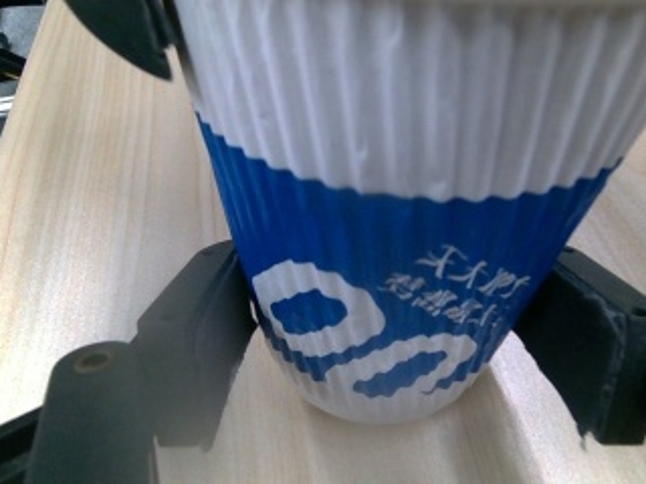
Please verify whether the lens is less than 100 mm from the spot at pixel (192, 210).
No.
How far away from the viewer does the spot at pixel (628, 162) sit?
~151 mm.
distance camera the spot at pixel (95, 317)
~134 mm.
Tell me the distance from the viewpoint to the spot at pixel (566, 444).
~106 mm.
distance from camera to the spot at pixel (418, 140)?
~42 mm.
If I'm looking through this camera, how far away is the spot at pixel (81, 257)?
~147 mm.
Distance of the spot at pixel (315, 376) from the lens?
~78 mm.
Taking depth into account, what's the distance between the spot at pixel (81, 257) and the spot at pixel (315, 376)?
~105 mm.
